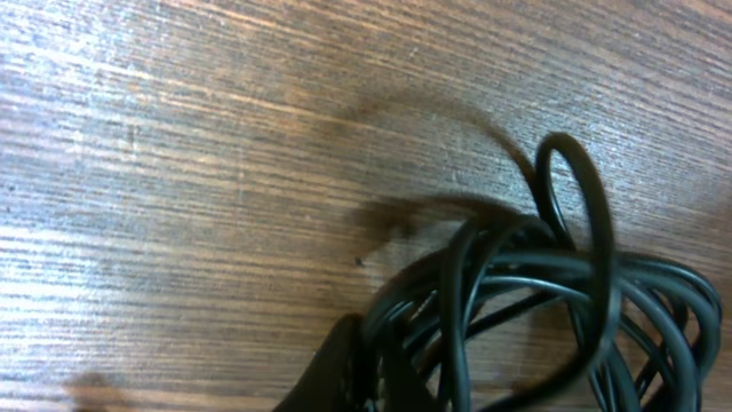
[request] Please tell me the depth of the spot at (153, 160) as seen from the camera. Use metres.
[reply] The spot at (153, 160) is at a depth of 0.074m.
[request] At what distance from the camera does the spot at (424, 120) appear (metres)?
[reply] The z-distance from the camera to the spot at (424, 120) is 0.084m.
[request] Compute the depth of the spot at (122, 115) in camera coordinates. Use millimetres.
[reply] The distance between the lens and the spot at (122, 115) is 71mm.
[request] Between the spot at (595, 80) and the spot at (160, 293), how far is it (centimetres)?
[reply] The 3D distance between the spot at (160, 293) and the spot at (595, 80) comes to 11.5cm.
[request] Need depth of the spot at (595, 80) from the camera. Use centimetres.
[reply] In this image, the depth of the spot at (595, 80) is roughly 9.1cm.
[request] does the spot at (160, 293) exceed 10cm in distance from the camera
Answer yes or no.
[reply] no
